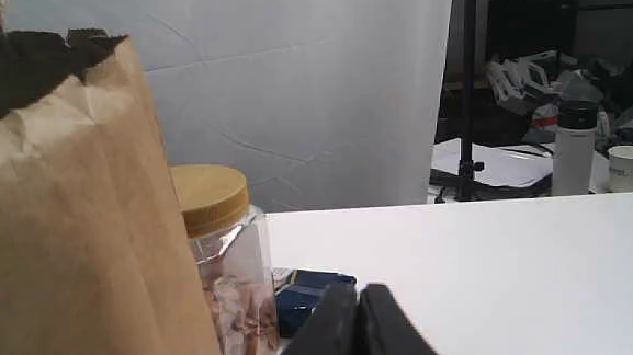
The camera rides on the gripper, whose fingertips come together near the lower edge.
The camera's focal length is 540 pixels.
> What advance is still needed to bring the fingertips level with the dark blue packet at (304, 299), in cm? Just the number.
30.7
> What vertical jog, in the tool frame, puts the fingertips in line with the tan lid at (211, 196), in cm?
down: 4.6
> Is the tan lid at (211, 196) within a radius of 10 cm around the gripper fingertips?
No.
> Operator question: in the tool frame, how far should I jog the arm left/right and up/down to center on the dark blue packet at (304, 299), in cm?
left: 3.7, down: 17.0
